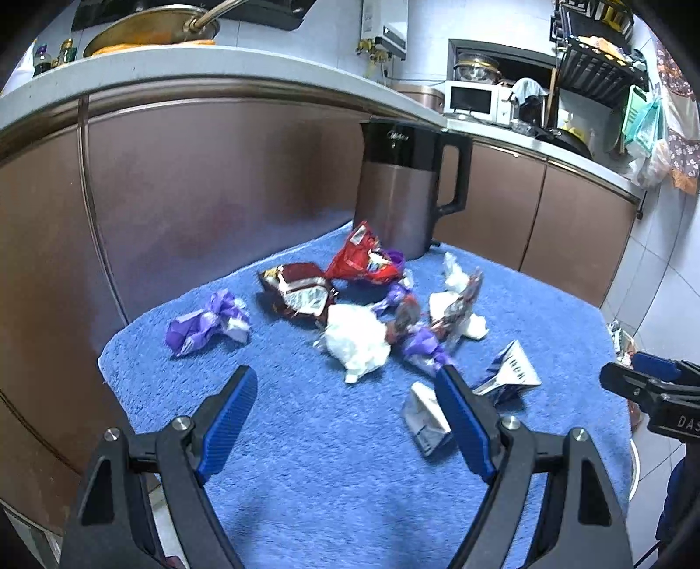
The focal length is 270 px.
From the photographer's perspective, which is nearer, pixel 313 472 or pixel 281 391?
pixel 313 472

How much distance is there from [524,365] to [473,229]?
3.259 ft

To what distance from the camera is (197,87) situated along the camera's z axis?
22.3 cm

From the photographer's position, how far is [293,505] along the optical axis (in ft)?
0.454

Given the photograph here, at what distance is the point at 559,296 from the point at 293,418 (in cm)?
50.5

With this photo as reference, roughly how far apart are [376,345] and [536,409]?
182mm

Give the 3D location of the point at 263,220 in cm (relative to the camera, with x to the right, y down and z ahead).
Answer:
(-13.6, -12.0, 41.4)

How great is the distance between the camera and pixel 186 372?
0.730 ft

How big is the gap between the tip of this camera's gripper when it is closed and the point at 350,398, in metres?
0.109

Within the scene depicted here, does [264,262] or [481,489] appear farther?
[264,262]

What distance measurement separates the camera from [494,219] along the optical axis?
97.7cm

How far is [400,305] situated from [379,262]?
9.4 centimetres

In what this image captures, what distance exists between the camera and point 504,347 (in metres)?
0.283

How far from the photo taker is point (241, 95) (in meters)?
0.279

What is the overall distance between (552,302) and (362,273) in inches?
13.99

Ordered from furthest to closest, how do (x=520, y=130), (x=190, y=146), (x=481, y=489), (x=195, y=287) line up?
(x=520, y=130) → (x=195, y=287) → (x=190, y=146) → (x=481, y=489)

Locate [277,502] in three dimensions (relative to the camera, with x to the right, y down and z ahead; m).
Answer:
(-0.047, 0.142, 0.138)

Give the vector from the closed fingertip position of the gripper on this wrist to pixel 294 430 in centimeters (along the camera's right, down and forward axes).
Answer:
(-4.1, 7.3, 6.1)

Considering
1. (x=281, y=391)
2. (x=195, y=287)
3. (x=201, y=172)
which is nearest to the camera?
(x=281, y=391)

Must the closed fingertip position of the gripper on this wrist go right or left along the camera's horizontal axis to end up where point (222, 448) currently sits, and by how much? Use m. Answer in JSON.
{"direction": "left", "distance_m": 0.042}

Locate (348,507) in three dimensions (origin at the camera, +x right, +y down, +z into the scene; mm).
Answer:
(2, 145, 140)

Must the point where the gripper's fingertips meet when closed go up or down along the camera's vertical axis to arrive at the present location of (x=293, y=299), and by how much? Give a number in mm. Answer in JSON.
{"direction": "up", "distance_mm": 29}

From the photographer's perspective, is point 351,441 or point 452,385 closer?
point 452,385

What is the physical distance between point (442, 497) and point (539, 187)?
3.642 ft

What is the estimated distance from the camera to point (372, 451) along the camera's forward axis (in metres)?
0.180

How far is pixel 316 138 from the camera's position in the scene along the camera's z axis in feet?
1.409

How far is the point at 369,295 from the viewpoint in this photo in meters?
0.360
